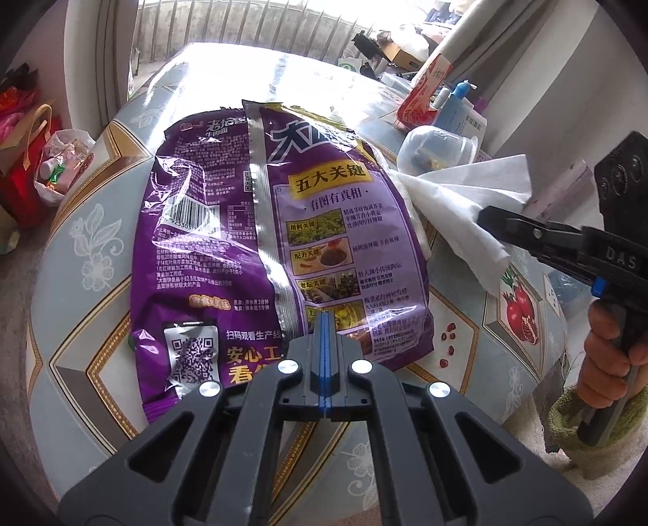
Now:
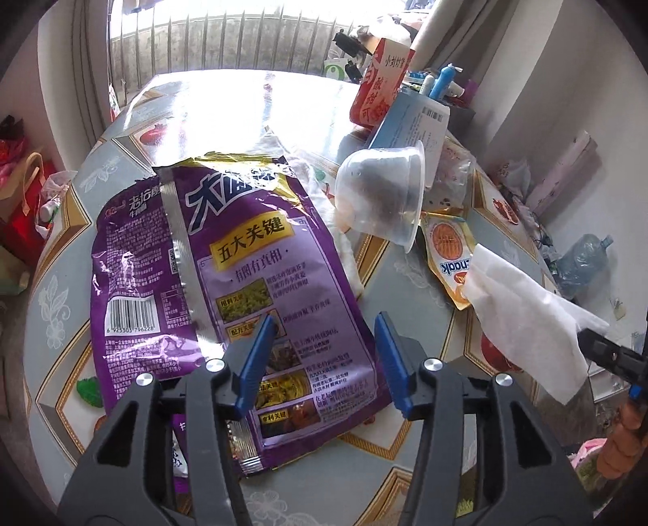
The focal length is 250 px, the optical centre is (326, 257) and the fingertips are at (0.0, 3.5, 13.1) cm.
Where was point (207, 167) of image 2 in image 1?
[294, 115]
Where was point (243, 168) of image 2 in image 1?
[325, 126]
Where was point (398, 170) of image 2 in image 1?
[455, 150]
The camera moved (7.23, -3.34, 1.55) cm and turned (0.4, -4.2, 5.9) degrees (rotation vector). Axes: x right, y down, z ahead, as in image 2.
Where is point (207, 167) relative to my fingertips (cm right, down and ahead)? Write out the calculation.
Match in image 1: (294, 115)
Lens distortion: too large to triangulate
Depth ≈ 14.7 cm
Right of the camera ≈ -8.1 cm
Down from the camera ≈ -6.1 cm
From the fingertips = (right, down, depth) - fingertips = (-8.1, -6.1, 14.7) - (0.0, 3.5, 13.1) = (-8.1, -9.6, 1.6) cm
Between the fingers? no
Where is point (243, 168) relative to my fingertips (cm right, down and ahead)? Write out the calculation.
Match in image 1: (325, 126)
Lens distortion: too large to triangulate
Depth ≈ 15.6 cm
Right of the camera ≈ -5.7 cm
Down from the camera ≈ -6.1 cm
From the fingertips = (right, down, depth) - fingertips = (-5.7, -6.1, 15.6) - (0.0, 3.5, 13.1) = (-5.7, -9.6, 2.5) cm
Between the fingers? no
